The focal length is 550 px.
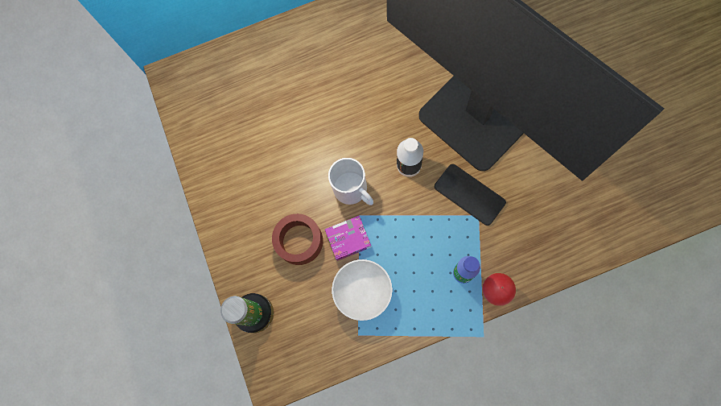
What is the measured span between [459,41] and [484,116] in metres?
0.241

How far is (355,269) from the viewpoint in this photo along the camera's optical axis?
121.9 centimetres

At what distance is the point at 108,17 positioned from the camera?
1202 mm

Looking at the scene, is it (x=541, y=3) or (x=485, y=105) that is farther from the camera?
(x=541, y=3)

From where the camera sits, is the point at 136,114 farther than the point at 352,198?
Yes

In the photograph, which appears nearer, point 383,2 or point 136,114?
point 383,2

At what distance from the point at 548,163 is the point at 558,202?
94 mm

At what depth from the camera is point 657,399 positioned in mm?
1989

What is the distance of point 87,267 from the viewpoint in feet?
7.356

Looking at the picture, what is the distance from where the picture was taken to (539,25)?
0.845m

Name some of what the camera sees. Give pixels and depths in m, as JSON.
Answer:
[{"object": "mug", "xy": [349, 180], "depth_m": 1.286}, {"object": "monitor", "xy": [519, 84], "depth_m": 1.019}, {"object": "bottle", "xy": [466, 269], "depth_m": 1.089}, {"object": "box", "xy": [348, 238], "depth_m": 1.229}]

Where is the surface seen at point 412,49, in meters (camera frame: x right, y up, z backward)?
(0.130, 0.384, -1.368)

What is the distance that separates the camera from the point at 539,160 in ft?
4.184

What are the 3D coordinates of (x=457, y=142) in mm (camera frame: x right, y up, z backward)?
(229, 143, -1288)

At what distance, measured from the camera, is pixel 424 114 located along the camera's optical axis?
4.301ft

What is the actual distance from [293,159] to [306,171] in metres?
0.047

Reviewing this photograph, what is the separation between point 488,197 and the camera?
125.2 cm

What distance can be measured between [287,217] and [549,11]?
831mm
